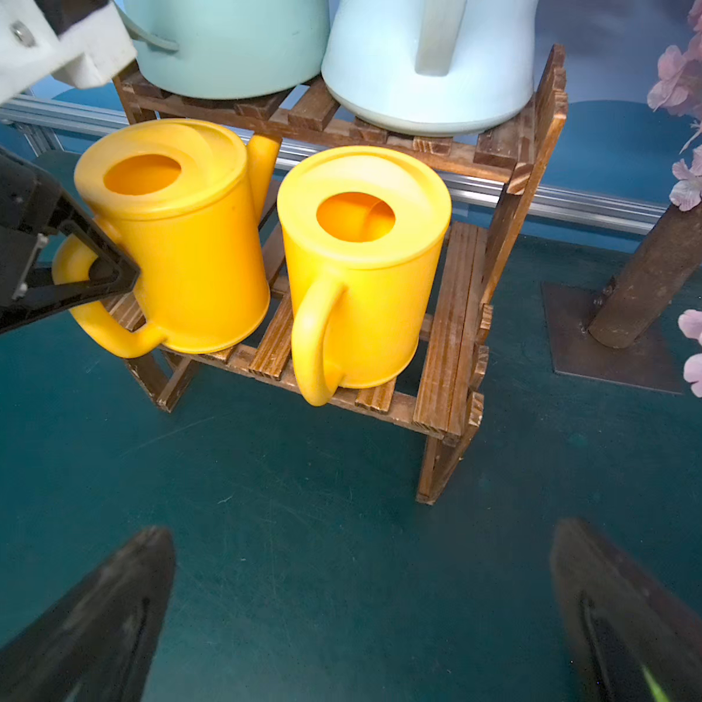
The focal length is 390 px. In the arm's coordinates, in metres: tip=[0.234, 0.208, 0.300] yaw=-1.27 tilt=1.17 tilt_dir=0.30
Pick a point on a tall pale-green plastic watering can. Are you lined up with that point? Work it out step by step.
Tall pale-green plastic watering can: pixel (217, 50)
Spot straight below the gripper: (348, 651)
Gap right in the image ≈ -0.083 m
Gap up in the image ≈ 0.254 m
Image right, in the arm's axes = (cos(yaw), sin(yaw)) = (cos(-1.27), sin(-1.27)) = (0.296, -0.955)
Image up, in the arm's axes = (-sin(yaw), cos(yaw)) = (0.955, 0.296)
Move = gap right * image right + gap up * image up = -0.083 * (0.296, -0.955) + 0.254 * (0.955, 0.296) = (0.218, 0.154) m
Target = tip + move = (0.234, 0.208) + (0.218, 0.154) = (0.452, 0.362) m
Distance to move = sqrt(0.218^2 + 0.154^2) = 0.267 m
Lined up (within 0.02 m)? 0.267 >= 0.02, so no
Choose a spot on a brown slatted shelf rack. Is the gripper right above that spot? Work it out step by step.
Brown slatted shelf rack: pixel (513, 150)
Spot straight below the gripper: (348, 651)
Gap right in the image ≈ 0.098 m
Gap up in the image ≈ 0.214 m
Image right, in the arm's axes = (cos(yaw), sin(yaw)) = (cos(-1.27), sin(-1.27)) = (0.296, -0.955)
Image up, in the arm's axes = (-sin(yaw), cos(yaw)) = (0.955, 0.296)
Move = gap right * image right + gap up * image up = 0.098 * (0.296, -0.955) + 0.214 * (0.955, 0.296) = (0.233, -0.030) m
Target = tip + move = (0.234, 0.208) + (0.233, -0.030) = (0.467, 0.178) m
Distance to move = sqrt(0.233^2 + (-0.030)^2) = 0.235 m
Lined up (within 0.02 m)? 0.235 >= 0.02, so no
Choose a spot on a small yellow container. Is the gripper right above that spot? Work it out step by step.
Small yellow container: pixel (365, 206)
Spot straight below the gripper: (348, 651)
Gap right in the image ≈ 0.006 m
Gap up in the image ≈ 0.172 m
Image right, in the arm's axes = (cos(yaw), sin(yaw)) = (cos(-1.27), sin(-1.27)) = (0.296, -0.955)
Image up, in the arm's axes = (-sin(yaw), cos(yaw)) = (0.955, 0.296)
Move = gap right * image right + gap up * image up = 0.006 * (0.296, -0.955) + 0.172 * (0.955, 0.296) = (0.166, 0.045) m
Target = tip + move = (0.234, 0.208) + (0.166, 0.045) = (0.400, 0.253) m
Distance to move = sqrt(0.166^2 + 0.045^2) = 0.172 m
Lined up (within 0.02 m)? 0.172 >= 0.02, so no
